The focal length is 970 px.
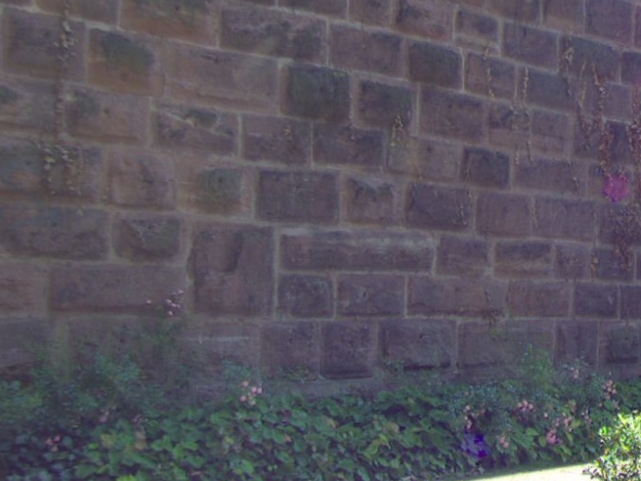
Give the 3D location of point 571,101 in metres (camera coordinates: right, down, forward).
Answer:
(2.43, -1.33, 9.31)

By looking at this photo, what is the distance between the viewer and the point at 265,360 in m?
7.80

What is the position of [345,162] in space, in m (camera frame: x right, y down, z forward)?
(0.22, -0.61, 8.17)

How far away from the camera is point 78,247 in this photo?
7141 millimetres

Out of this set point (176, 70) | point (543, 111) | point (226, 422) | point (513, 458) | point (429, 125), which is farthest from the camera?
point (543, 111)

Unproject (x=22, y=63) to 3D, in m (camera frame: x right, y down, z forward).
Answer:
(-1.87, -1.09, 7.01)

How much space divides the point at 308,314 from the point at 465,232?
1.72 meters

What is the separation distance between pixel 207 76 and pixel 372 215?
1682mm

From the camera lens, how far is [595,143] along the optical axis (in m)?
9.50

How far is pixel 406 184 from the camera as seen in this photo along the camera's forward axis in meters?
8.43

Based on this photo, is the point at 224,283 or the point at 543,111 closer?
the point at 224,283

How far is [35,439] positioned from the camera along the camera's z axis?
6.15 meters

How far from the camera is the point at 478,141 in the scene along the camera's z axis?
8.84 m

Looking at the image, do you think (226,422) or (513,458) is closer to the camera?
(226,422)

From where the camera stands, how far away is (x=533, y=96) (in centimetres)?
916

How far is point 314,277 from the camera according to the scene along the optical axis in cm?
800

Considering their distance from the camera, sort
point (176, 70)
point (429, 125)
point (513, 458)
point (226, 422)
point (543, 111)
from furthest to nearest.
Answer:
point (543, 111) > point (429, 125) > point (176, 70) > point (513, 458) > point (226, 422)

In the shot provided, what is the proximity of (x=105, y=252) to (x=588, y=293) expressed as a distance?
15.4ft

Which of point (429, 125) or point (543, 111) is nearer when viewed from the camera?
point (429, 125)

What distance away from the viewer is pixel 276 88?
788 cm

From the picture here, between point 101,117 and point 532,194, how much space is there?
3.93m

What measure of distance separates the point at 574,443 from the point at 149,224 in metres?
3.54

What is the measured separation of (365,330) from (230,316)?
1180mm
